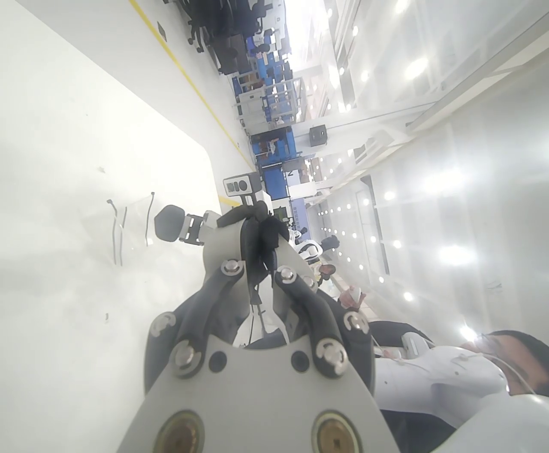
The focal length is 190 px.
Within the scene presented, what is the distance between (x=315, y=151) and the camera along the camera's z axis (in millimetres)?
5238

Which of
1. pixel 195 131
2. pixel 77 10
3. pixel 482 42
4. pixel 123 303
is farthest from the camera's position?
pixel 482 42

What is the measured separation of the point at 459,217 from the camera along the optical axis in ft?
12.02

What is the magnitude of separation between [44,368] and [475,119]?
5386 millimetres

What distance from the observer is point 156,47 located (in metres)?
1.79

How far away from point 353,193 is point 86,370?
7.10 metres

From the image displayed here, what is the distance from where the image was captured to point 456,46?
319.5 cm

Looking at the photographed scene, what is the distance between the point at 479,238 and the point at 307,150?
12.951 ft

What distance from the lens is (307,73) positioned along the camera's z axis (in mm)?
5221

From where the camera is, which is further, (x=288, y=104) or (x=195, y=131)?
(x=288, y=104)

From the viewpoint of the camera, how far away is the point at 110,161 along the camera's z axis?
1.011 feet

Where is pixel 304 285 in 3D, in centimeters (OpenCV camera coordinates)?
(1.8, 2.7, 8.4)

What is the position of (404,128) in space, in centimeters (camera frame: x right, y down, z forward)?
(331.5, -228.6, 450.3)

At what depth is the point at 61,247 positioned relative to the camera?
21.9cm

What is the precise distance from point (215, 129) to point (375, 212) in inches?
198.00

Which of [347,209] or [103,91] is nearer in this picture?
[103,91]

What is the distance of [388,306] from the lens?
5.42 metres

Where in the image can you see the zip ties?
(120, 231)
